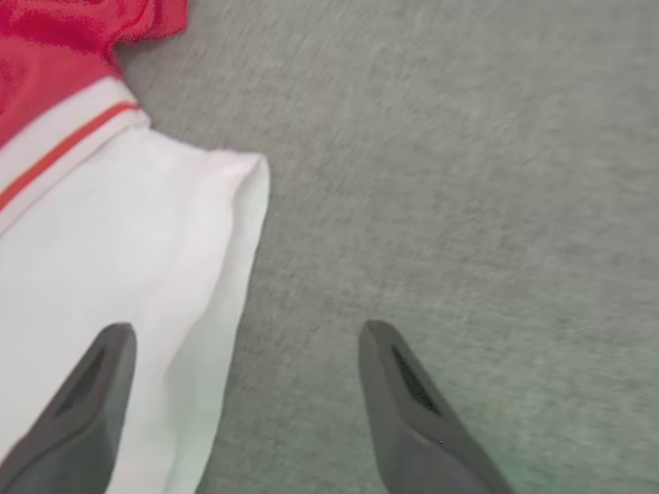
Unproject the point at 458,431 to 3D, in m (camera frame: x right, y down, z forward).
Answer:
(0.018, 0.027, 0.086)

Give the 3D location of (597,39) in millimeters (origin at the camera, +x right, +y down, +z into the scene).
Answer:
(75, -59, 171)

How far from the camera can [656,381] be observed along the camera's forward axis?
13.7 centimetres

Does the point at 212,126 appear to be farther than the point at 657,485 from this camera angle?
Yes

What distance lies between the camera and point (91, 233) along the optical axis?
0.149 metres

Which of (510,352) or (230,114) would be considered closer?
(510,352)

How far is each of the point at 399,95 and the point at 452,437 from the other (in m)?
0.109

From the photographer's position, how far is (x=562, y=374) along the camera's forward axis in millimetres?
138

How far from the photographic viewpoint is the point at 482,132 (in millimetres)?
161

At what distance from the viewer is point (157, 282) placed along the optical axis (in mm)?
146

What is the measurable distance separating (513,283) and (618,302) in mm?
23

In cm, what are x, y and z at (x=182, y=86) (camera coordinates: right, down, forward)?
(-4.7, -5.2, 17.4)

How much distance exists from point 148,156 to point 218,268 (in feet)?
0.137

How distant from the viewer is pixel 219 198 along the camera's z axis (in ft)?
0.492

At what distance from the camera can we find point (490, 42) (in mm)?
172

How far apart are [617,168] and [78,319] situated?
0.483 feet

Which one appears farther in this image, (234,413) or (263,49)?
(263,49)

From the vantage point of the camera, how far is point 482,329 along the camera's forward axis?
0.142 meters

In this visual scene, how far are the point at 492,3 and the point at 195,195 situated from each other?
0.353 ft

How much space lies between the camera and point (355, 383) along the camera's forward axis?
0.140m

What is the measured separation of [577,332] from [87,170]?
0.438 feet
